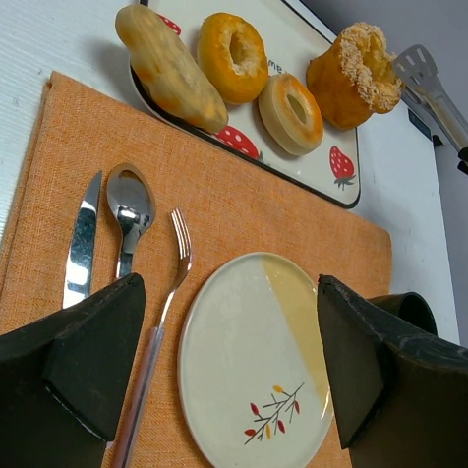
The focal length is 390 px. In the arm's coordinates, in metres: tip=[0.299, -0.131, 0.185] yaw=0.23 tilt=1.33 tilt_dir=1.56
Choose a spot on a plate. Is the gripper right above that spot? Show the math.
Plate: pixel (254, 383)
Spot straight below the gripper: (69, 323)
Error right in the picture ≈ 0.168 m
Error up in the picture ≈ -0.039 m
Picture right, in the arm's axes = (cos(yaw), sin(yaw)) = (cos(0.23), sin(0.23)) = (0.974, 0.228)
Picture up, in the arm's axes = (-sin(yaw), cos(yaw)) = (-0.228, 0.974)
Move = error right × picture right + error up × picture up = 0.168 × (0.974, 0.228) + (-0.039) × (-0.228, 0.974) = (0.173, 0.000) m
Target = tip + move = (0.299, -0.131) + (0.173, 0.000) = (0.472, -0.131) m
Length of the move = √(0.173² + 0.000²) = 0.173 m
Lined up (within 0.02 m)? 0.173 ≥ 0.02, so no
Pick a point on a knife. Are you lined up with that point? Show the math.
Knife: pixel (79, 267)
Spot straight below the gripper: (69, 323)
Error right in the picture ≈ -0.002 m
Error up in the picture ≈ 0.037 m
Picture right, in the arm's axes = (cos(yaw), sin(yaw)) = (cos(0.23), sin(0.23)) = (0.974, 0.228)
Picture up, in the arm's axes = (-sin(yaw), cos(yaw)) = (-0.228, 0.974)
Move = error right × picture right + error up × picture up = -0.002 × (0.974, 0.228) + 0.037 × (-0.228, 0.974) = (-0.010, 0.036) m
Target = tip + move = (0.299, -0.131) + (-0.010, 0.036) = (0.289, -0.095) m
Length of the move = √((-0.010)² + 0.036²) = 0.037 m
Lined up (within 0.02 m)? 0.037 ≥ 0.02, so no
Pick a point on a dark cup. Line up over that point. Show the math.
Dark cup: pixel (409, 305)
Spot straight below the gripper: (69, 323)
Error right in the picture ≈ 0.343 m
Error up in the picture ≈ 0.044 m
Picture right, in the arm's axes = (cos(yaw), sin(yaw)) = (cos(0.23), sin(0.23)) = (0.974, 0.228)
Picture up, in the arm's axes = (-sin(yaw), cos(yaw)) = (-0.228, 0.974)
Move = error right × picture right + error up × picture up = 0.343 × (0.974, 0.228) + 0.044 × (-0.228, 0.974) = (0.324, 0.121) m
Target = tip + move = (0.299, -0.131) + (0.324, 0.121) = (0.623, -0.010) m
Length of the move = √(0.324² + 0.121²) = 0.346 m
Lined up already (within 0.02 m)? 0.346 ≥ 0.02, so no
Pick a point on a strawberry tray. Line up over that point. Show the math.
Strawberry tray: pixel (327, 171)
Spot straight below the gripper: (69, 323)
Error right in the picture ≈ 0.305 m
Error up in the picture ≈ 0.231 m
Picture right, in the arm's axes = (cos(yaw), sin(yaw)) = (cos(0.23), sin(0.23)) = (0.974, 0.228)
Picture up, in the arm's axes = (-sin(yaw), cos(yaw)) = (-0.228, 0.974)
Move = error right × picture right + error up × picture up = 0.305 × (0.974, 0.228) + 0.231 × (-0.228, 0.974) = (0.244, 0.295) m
Target = tip + move = (0.299, -0.131) + (0.244, 0.295) = (0.543, 0.164) m
Length of the move = √(0.244² + 0.295²) = 0.383 m
Lined up already (within 0.02 m)? 0.383 ≥ 0.02, so no
